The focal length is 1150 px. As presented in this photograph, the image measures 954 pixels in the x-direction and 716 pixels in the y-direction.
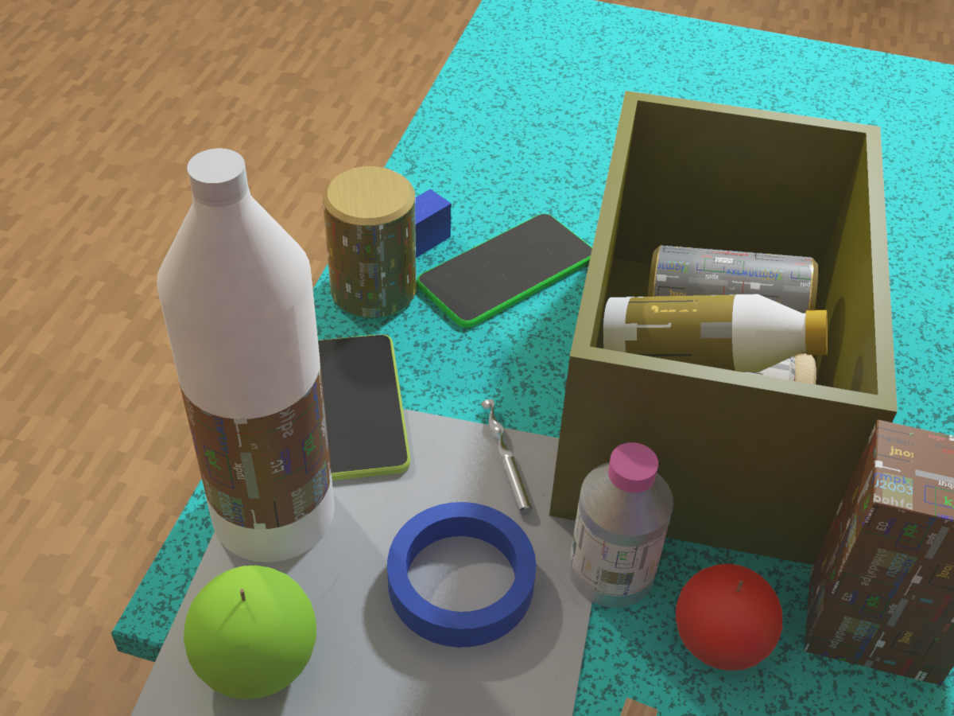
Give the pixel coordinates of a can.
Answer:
(370, 241)

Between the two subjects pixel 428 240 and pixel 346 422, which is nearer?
pixel 346 422

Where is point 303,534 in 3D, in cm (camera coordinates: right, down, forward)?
(-12.0, 12.2, 79.8)

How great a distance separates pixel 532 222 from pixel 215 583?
484 mm

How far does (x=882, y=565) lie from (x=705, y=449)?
0.13 metres

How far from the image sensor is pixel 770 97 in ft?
4.02

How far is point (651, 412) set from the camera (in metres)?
0.74

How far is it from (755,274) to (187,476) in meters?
1.24

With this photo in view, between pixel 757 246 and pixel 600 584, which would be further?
pixel 757 246

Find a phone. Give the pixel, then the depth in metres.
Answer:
(363, 407), 0.897 metres

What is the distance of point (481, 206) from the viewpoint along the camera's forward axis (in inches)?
42.73

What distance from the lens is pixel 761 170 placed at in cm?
93.5

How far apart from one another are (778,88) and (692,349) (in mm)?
573

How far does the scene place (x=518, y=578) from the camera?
77.6 cm

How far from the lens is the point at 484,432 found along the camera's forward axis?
89.4cm

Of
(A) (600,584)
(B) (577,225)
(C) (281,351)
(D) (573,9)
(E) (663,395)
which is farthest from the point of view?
(D) (573,9)

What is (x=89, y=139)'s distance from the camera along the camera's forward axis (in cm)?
246.6

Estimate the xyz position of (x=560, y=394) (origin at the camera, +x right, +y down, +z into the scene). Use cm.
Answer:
(6.7, 3.0, 92.5)

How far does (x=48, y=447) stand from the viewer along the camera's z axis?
1.89m
